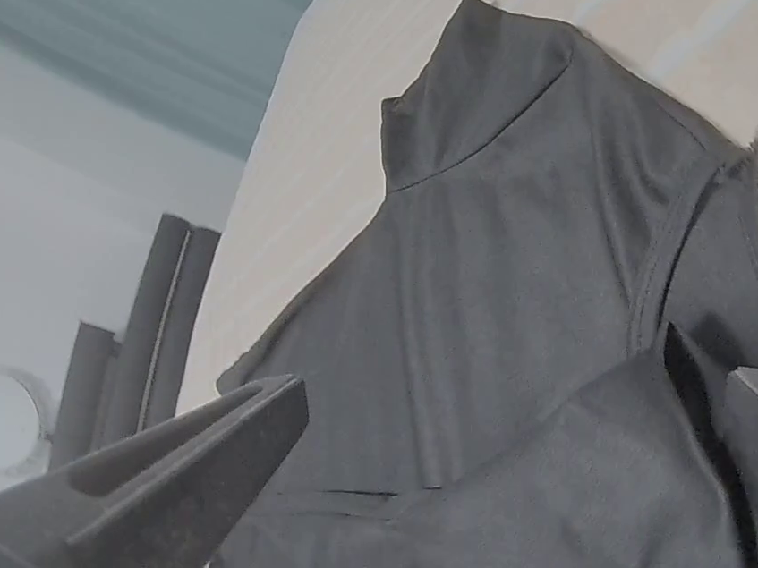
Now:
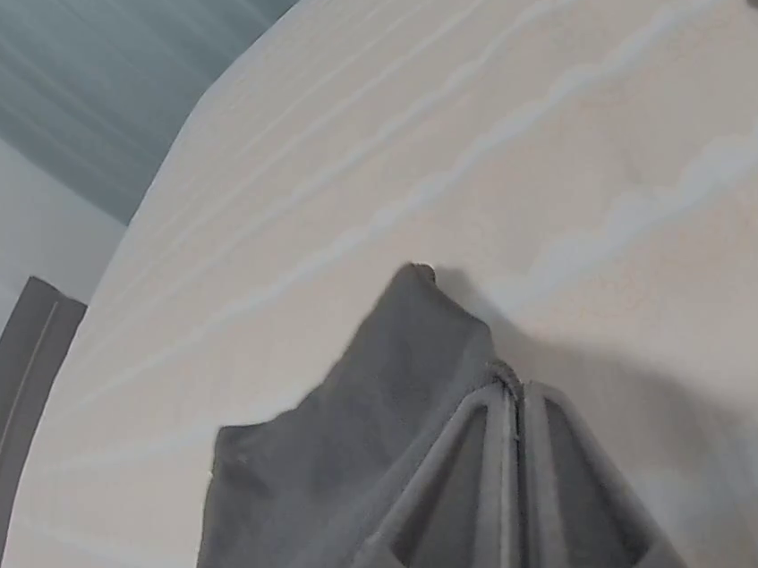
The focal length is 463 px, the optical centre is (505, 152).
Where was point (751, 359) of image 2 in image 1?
out of view
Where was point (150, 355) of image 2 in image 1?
[315, 153]
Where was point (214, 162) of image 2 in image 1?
[333, 44]
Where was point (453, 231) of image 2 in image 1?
out of view
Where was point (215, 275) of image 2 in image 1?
[358, 86]
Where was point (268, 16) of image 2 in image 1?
out of view
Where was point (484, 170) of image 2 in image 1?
out of view
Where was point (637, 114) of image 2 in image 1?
out of view
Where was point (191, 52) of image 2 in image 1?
out of view
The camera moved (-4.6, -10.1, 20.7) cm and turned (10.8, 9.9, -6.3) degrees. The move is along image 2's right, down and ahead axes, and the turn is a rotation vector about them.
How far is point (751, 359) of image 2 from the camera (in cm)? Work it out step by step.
In image 1: out of view, so can't triangulate
Depth by eye ≈ 9.7 cm
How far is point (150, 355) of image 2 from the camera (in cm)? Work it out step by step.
In image 1: (315, 153)
Lens distortion: too large to triangulate
Depth by eye ≈ 31.5 cm
